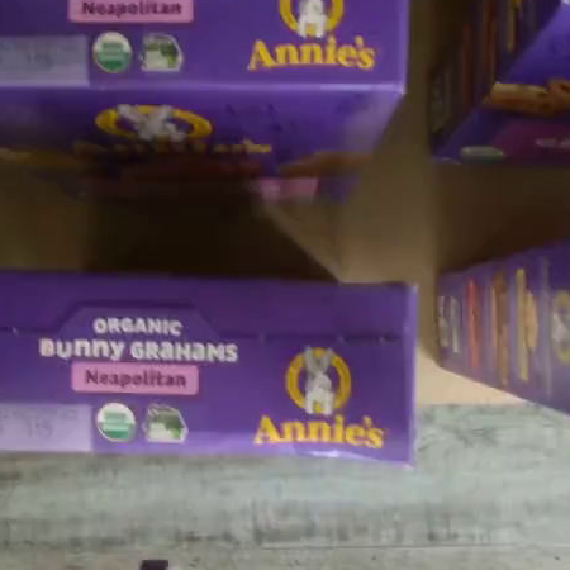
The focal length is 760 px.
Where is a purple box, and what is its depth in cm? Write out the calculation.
Location: (9, 361)
Opposite edges: (142, 452), (147, 279)
Size in the image = √((147 - 142)² + (452 - 279)²) = 173 px
Physical size ≈ 4.3 cm
Distance = focal length × physical size / size in the image = 760 × 4.3 / 173 = 18.9 cm
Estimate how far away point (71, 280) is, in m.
0.19
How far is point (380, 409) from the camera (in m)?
0.18
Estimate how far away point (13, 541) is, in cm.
46.7
